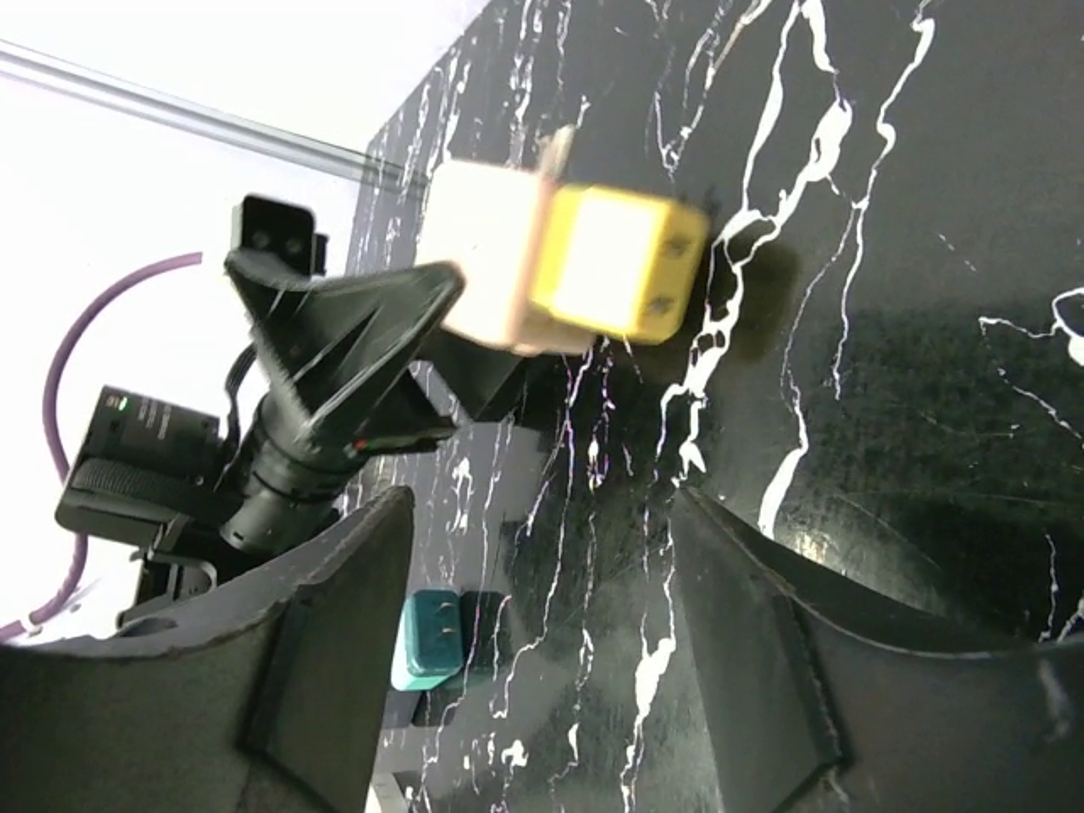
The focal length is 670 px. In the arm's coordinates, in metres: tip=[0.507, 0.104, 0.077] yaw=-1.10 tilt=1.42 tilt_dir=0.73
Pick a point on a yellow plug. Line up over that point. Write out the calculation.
Yellow plug: at (619, 253)
Where the gripper would land: (751, 531)
Gap right in the picture ~ -0.003 m
Gap up in the picture ~ 0.079 m
Picture right, in the arm's axes = (cos(yaw), sin(yaw)) = (cos(-1.10), sin(-1.10)) = (0.454, -0.891)
Picture up, in the arm's axes = (-sin(yaw), cos(yaw)) = (0.891, 0.454)
Move = gap right * picture right + gap up * picture up = -0.003 * (0.454, -0.891) + 0.079 * (0.891, 0.454) = (0.069, 0.039) m
Target = tip + move = (0.507, 0.104) + (0.069, 0.039) = (0.576, 0.143) m
Distance to move = sqrt(0.069**2 + 0.039**2) = 0.079 m
Already lined up (within 0.02 m)? 0.079 >= 0.02, so no
